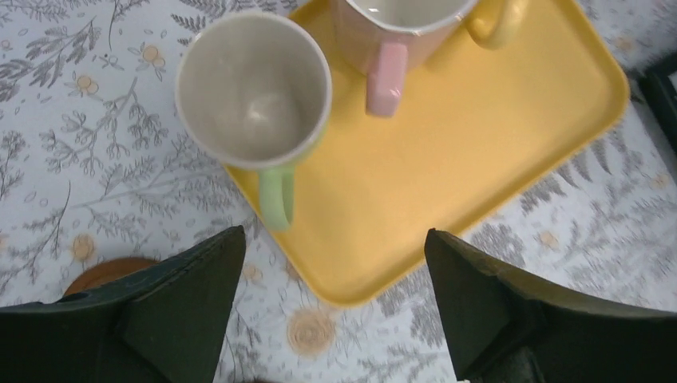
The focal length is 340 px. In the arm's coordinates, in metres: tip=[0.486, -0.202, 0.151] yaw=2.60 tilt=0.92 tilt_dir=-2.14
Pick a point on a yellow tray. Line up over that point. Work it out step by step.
Yellow tray: at (504, 108)
Spot straight below the gripper: (332, 225)
Gap right in the picture ≈ 0.144 m
Gap up in the picture ≈ 0.097 m
Picture right, in the arm's axes = (cos(yaw), sin(yaw)) = (cos(2.60), sin(2.60)) = (-0.857, 0.516)
Picture up, in the arm's axes = (-sin(yaw), cos(yaw)) = (-0.516, -0.857)
Move = gap right * picture right + gap up * picture up = 0.144 * (-0.857, 0.516) + 0.097 * (-0.516, -0.857) = (-0.173, -0.009) m
Target = tip + move = (0.486, -0.202) + (-0.173, -0.009) = (0.313, -0.211) m
Distance to move = sqrt((-0.173)^2 + (-0.009)^2) = 0.173 m
Lined up already (within 0.02 m)? 0.173 >= 0.02, so no
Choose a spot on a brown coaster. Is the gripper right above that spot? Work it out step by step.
Brown coaster: at (118, 267)
Spot straight below the gripper: (332, 225)
Gap right in the picture ≈ -0.168 m
Gap up in the picture ≈ -0.033 m
Picture right, in the arm's axes = (cos(yaw), sin(yaw)) = (cos(2.60), sin(2.60)) = (-0.857, 0.516)
Picture up, in the arm's axes = (-sin(yaw), cos(yaw)) = (-0.516, -0.857)
Move = gap right * picture right + gap up * picture up = -0.168 * (-0.857, 0.516) + (-0.033) * (-0.516, -0.857) = (0.161, -0.058) m
Target = tip + move = (0.486, -0.202) + (0.161, -0.058) = (0.647, -0.260) m
Distance to move = sqrt(0.161^2 + (-0.058)^2) = 0.171 m
Lined up (within 0.02 m)? 0.171 >= 0.02, so no
